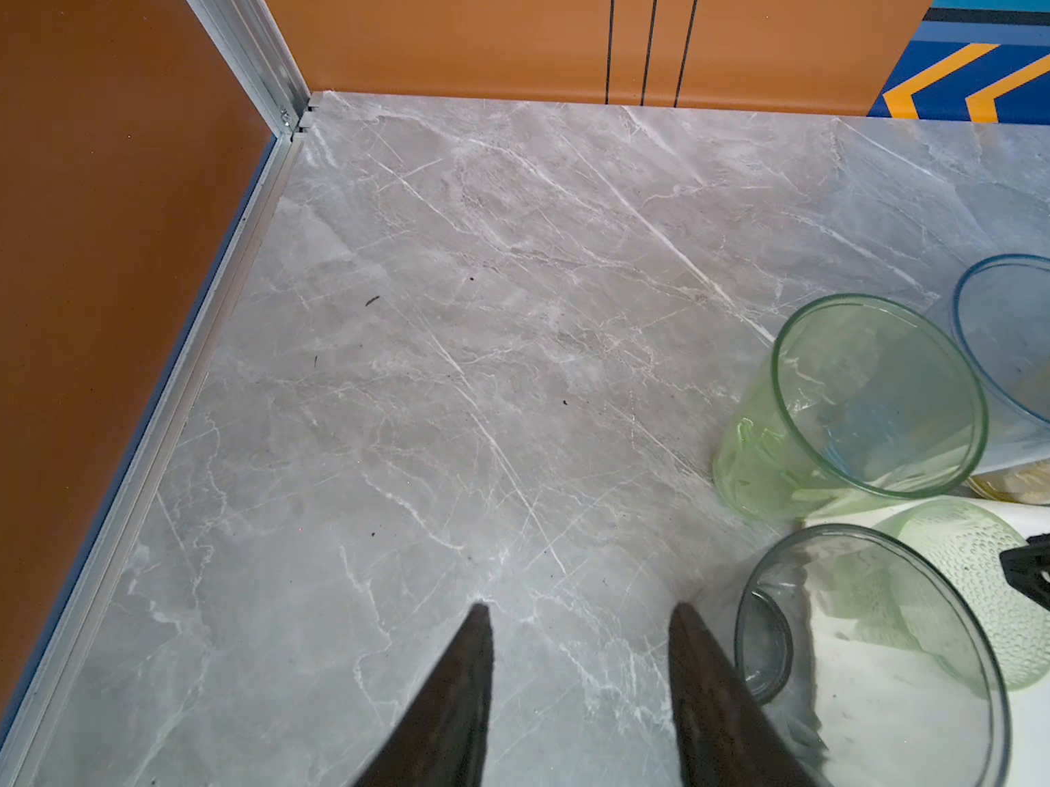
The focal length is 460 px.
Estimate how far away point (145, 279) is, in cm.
36.5
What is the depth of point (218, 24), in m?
0.41
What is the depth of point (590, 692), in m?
0.26
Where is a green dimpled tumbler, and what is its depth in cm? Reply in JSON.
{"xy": [906, 432], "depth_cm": 21.4}
